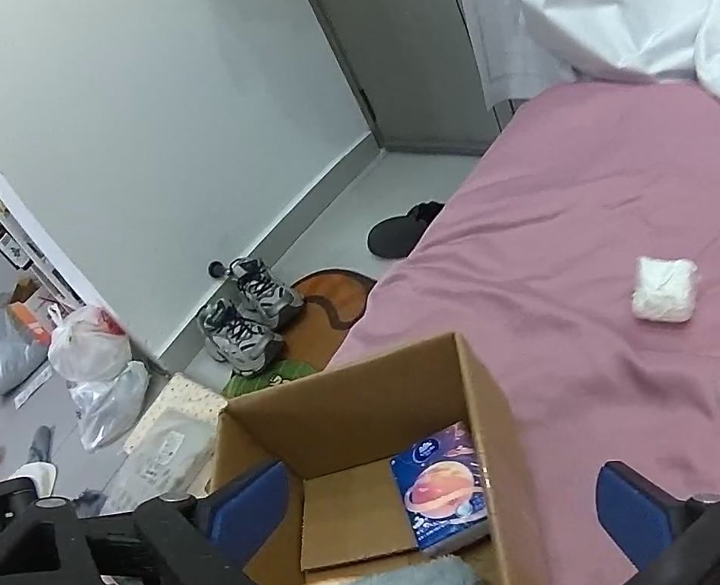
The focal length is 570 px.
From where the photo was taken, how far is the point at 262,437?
0.345 m

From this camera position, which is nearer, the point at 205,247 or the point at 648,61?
the point at 648,61

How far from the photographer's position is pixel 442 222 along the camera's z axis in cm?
51.6

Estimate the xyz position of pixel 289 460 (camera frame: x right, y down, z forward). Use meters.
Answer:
(-0.048, 0.108, 0.360)

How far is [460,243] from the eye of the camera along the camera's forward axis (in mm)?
482

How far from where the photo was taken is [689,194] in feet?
1.319

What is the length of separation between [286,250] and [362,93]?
51.4 centimetres

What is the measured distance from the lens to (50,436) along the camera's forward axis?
1412mm

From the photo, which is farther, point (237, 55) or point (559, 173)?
point (237, 55)

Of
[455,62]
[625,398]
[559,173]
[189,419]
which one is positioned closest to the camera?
[625,398]

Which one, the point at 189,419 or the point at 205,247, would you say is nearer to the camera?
the point at 189,419

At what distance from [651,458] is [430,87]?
1.311 metres

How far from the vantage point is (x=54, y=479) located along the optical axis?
127.1 cm

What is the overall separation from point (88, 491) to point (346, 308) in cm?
75.0

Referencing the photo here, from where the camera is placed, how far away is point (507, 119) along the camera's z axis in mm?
1341

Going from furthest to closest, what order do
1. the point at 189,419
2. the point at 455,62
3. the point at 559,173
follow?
the point at 455,62 → the point at 189,419 → the point at 559,173

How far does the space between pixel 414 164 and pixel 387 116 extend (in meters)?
0.178

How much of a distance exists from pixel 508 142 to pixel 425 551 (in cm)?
43.2

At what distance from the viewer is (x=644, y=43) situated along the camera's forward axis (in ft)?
1.756

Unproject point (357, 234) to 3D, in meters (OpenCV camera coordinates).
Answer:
(-0.007, -0.147, 1.436)

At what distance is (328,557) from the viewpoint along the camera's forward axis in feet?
1.052

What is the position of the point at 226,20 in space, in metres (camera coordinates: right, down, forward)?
(-0.346, -0.671, 1.273)

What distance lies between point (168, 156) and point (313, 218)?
0.464m
